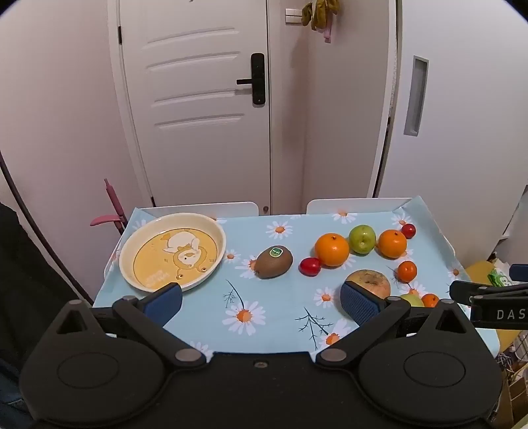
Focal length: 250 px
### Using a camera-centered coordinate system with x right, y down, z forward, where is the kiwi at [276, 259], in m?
(0.024, 0.050, 0.391)

